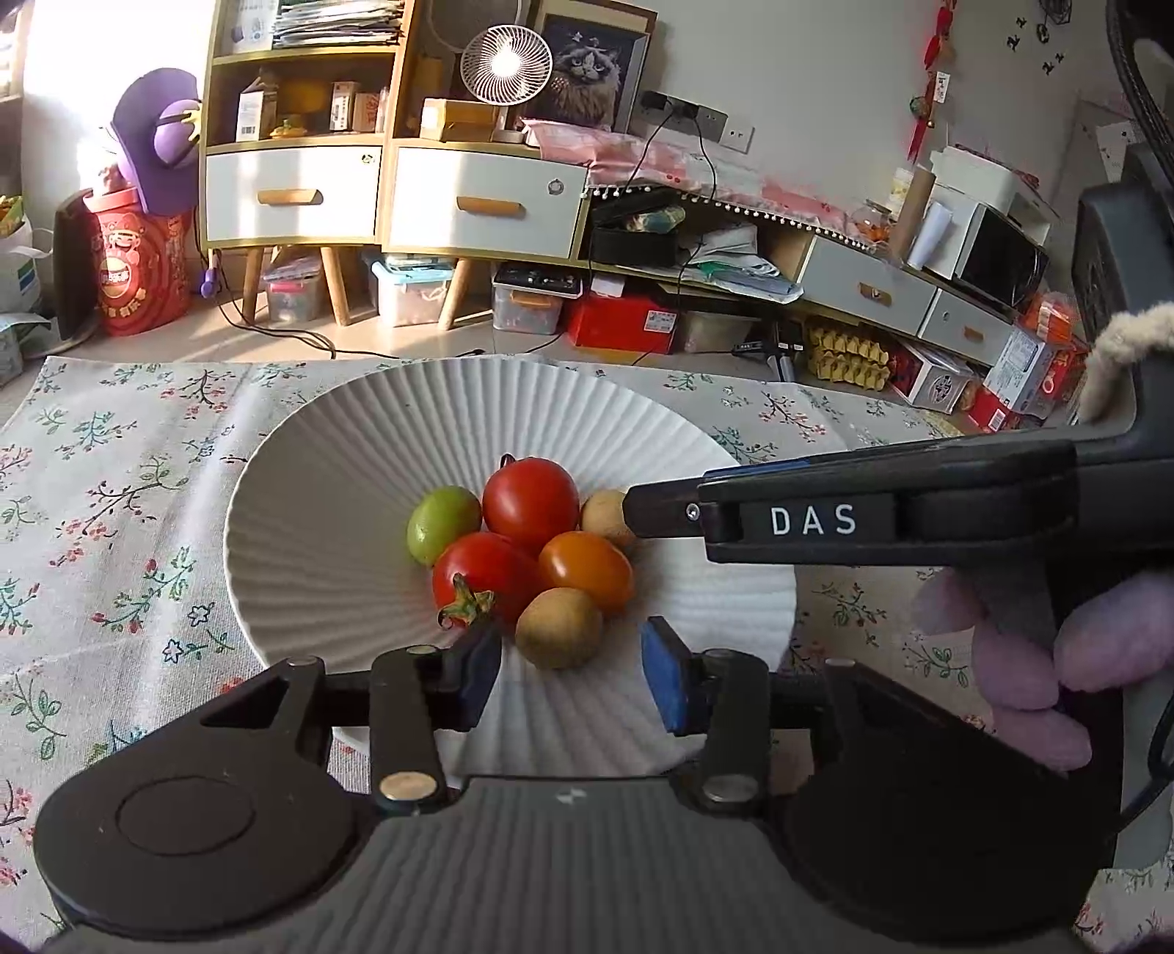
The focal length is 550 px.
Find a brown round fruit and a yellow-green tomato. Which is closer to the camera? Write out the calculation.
Brown round fruit: pixel (560, 627), depth ≈ 16.5 cm
Yellow-green tomato: pixel (446, 514), depth ≈ 19.7 cm
Compare the depths: 16.5 < 19.7
Closer: brown round fruit
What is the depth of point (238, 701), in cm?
7.5
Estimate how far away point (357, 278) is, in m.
1.032
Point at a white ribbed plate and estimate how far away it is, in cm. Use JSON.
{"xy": [323, 577], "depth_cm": 17.1}
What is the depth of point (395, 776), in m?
0.062
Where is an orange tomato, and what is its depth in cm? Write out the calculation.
Pixel: (580, 561)
Endpoints: (545, 546), (634, 591)
Span in the image = √((634 - 545)² + (591 - 546)²) = 100 px
Actual span ≈ 3.5 cm
Depth = focal length × actual span / span in the image = 550 × 3.5 / 100 = 19.2 cm
